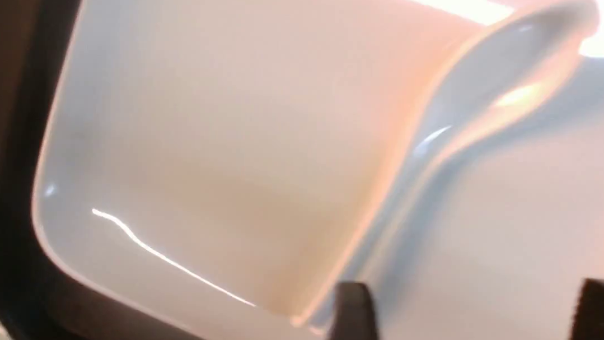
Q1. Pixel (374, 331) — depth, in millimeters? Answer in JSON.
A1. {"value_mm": 90}

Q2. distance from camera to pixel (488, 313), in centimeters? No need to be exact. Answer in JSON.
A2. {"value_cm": 22}

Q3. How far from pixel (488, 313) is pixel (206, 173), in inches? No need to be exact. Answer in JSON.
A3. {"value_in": 5}

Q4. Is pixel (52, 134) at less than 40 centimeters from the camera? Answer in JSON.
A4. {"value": true}

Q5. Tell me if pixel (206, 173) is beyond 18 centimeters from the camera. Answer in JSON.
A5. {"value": true}

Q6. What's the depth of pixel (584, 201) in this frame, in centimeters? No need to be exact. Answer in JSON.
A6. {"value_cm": 21}

